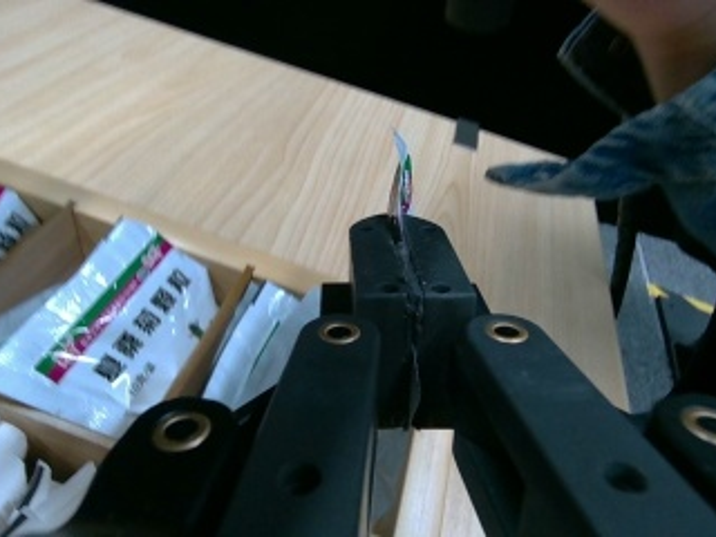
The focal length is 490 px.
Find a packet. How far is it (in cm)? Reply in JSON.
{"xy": [90, 363], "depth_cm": 13.9}
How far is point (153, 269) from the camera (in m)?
0.161
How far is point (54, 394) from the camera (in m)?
0.129
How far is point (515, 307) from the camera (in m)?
0.295
